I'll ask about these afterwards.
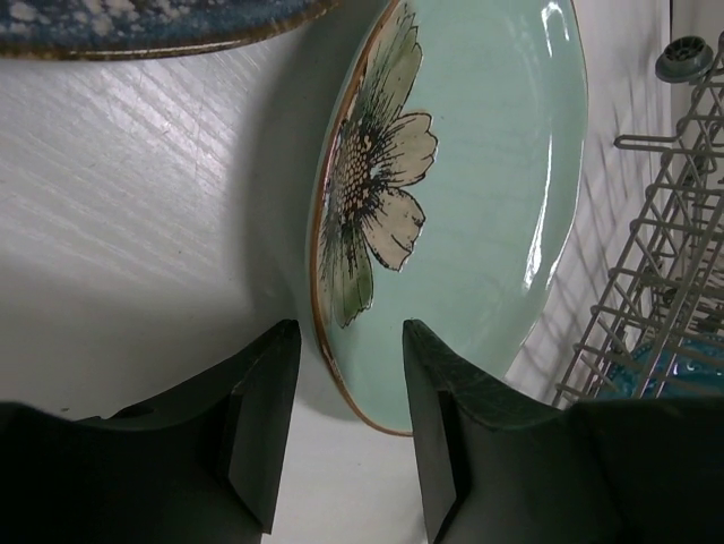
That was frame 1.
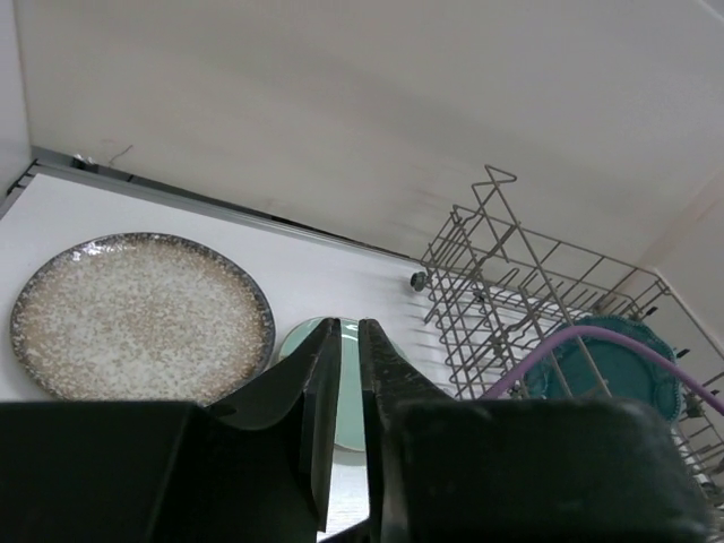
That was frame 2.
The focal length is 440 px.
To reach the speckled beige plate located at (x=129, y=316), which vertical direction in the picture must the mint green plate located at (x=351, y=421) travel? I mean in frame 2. up
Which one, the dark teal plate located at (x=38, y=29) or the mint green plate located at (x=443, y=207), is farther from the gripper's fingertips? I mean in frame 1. the dark teal plate
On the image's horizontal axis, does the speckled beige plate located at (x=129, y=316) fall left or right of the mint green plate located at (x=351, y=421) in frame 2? left
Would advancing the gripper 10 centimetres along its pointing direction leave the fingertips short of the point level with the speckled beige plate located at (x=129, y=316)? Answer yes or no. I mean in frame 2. yes
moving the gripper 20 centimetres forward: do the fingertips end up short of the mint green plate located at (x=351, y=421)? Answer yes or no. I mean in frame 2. no
